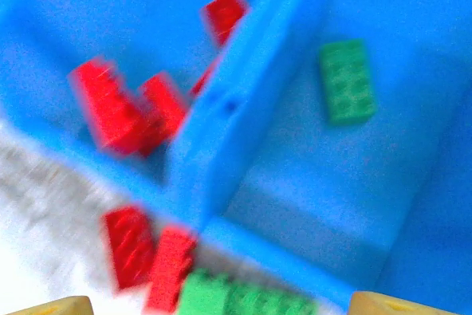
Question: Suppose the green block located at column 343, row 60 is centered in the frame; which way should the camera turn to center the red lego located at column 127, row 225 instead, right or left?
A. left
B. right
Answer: A

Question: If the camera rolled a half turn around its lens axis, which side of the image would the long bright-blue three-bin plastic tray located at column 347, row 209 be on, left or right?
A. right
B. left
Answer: B

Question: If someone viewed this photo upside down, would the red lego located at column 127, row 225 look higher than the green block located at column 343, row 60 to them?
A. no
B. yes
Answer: B

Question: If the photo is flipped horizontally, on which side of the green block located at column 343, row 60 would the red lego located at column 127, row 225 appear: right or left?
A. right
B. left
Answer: A

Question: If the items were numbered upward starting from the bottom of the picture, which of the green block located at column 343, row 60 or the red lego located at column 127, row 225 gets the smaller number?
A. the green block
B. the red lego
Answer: B

